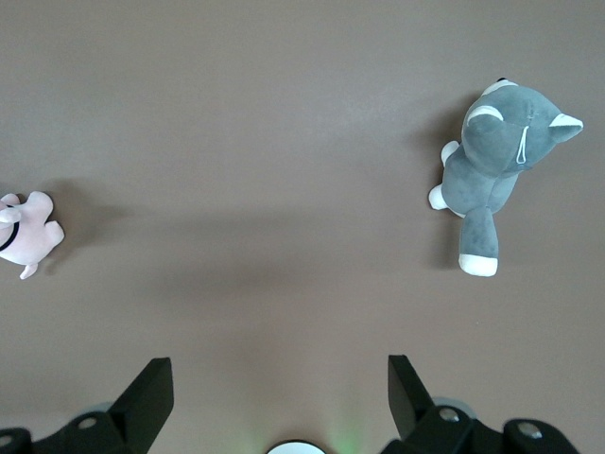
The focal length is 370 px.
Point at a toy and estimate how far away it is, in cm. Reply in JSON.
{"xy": [28, 236], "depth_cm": 58.0}
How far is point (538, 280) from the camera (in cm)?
63.3
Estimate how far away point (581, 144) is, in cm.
58.5
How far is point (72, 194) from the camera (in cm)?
62.7
